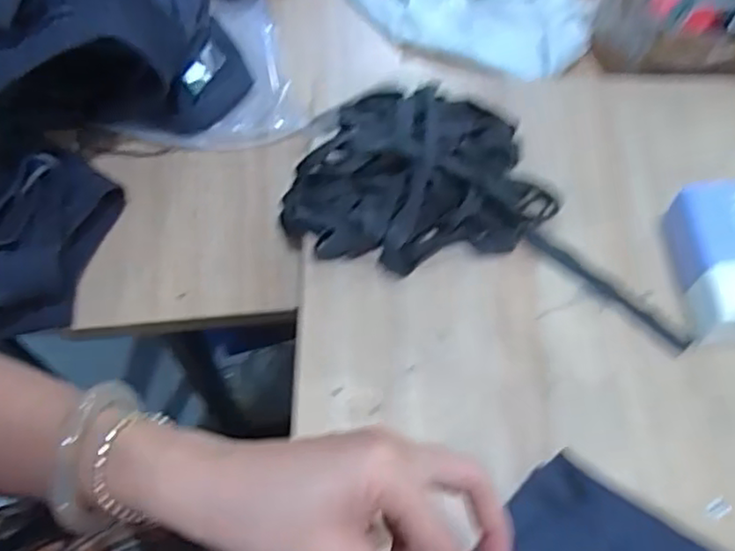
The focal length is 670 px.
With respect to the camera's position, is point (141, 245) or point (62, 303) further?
point (141, 245)

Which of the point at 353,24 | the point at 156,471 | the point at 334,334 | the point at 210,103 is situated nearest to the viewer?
the point at 156,471

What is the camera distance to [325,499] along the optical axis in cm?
27.0

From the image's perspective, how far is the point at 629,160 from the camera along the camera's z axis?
60.4cm

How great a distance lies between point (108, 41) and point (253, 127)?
0.17m

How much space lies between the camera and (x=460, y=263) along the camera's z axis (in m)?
0.56

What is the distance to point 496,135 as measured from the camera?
0.56 metres

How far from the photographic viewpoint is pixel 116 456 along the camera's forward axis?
0.950ft

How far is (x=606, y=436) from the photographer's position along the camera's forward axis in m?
0.49

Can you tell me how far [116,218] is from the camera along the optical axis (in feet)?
2.03

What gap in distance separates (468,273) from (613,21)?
33.7 centimetres

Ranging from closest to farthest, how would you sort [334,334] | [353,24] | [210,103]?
[334,334] → [210,103] → [353,24]

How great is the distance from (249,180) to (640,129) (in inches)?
14.58

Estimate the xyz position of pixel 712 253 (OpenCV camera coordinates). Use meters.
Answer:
(0.263, -0.016, 0.509)

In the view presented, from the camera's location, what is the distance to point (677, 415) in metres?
0.50

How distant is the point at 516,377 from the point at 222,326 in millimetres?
256

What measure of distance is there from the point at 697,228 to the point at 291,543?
16.17 inches

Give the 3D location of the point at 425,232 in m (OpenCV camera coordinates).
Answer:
(0.048, -0.036, 0.558)

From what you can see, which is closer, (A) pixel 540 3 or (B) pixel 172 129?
(B) pixel 172 129

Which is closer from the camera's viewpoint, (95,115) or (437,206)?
(437,206)

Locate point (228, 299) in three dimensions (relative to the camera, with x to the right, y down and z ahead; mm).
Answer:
(-122, 21, 589)

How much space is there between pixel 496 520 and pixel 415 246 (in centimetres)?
28.6

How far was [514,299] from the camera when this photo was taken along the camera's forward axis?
538 mm
